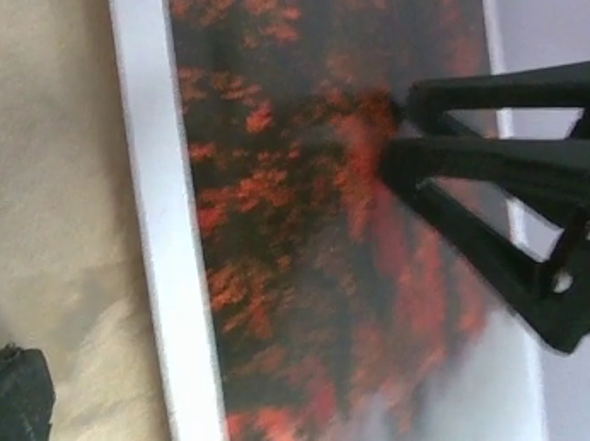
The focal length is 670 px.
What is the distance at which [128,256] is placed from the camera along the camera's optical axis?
0.120m

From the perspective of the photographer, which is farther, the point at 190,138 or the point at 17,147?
the point at 190,138

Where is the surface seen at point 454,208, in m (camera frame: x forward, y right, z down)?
(0.200, 0.048, -0.004)

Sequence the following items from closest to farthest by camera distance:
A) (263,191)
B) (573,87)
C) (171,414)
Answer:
(171,414) < (263,191) < (573,87)

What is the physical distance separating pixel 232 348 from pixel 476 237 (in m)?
0.089

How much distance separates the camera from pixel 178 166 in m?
0.130

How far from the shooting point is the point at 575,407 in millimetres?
448

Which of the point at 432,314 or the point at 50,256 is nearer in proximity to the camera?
the point at 50,256

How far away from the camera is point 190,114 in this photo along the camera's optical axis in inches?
5.21

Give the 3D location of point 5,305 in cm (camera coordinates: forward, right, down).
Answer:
(10.0, -4.2, 1.2)

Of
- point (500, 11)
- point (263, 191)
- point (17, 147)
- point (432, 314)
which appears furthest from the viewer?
point (500, 11)

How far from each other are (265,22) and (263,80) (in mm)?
15

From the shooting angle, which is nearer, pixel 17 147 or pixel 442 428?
pixel 17 147

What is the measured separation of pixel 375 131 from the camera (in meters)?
0.212

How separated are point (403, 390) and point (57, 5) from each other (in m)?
0.165

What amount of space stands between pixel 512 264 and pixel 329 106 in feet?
0.236

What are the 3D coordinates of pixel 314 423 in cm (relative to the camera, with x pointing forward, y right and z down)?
(17.4, 0.5, 5.1)

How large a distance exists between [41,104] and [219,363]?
64mm

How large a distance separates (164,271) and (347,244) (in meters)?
0.077

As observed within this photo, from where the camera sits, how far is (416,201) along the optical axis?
0.202 m

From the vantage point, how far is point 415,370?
23.4cm

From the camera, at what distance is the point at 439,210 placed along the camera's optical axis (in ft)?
0.658

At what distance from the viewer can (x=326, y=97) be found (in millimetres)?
184
